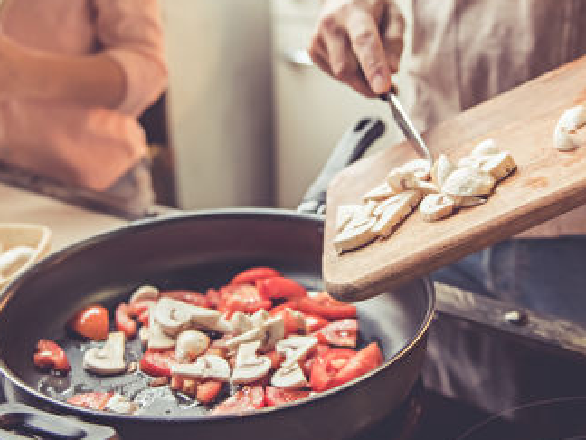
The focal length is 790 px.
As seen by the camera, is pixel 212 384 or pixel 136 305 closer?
pixel 212 384

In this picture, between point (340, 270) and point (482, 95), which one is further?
point (482, 95)

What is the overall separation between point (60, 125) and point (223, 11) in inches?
53.2

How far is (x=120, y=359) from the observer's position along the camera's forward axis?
754 millimetres

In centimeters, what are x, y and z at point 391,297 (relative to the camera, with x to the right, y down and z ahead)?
(10, 8, 82)

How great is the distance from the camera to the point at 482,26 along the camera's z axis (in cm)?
98

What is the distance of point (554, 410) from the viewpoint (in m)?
0.68

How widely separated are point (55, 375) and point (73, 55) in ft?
2.59

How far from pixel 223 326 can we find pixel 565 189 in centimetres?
34

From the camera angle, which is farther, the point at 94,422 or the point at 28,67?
the point at 28,67

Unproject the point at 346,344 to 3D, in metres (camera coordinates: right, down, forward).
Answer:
(0.05, 0.12, 0.77)

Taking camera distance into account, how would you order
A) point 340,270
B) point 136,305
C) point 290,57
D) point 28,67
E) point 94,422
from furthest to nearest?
point 290,57, point 28,67, point 136,305, point 340,270, point 94,422

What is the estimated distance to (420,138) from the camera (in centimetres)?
83

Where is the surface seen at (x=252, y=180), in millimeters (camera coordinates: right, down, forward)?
(-153, -151, 2984)

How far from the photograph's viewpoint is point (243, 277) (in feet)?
2.91

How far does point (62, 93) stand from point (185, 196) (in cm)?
145

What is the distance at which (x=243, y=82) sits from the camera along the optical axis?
281 centimetres

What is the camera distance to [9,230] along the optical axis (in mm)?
971

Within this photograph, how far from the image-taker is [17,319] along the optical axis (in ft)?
2.53

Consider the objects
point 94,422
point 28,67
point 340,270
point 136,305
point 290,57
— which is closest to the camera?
point 94,422

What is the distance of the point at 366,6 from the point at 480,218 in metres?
0.32

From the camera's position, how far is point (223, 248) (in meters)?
0.94

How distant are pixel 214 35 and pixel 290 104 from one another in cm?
36
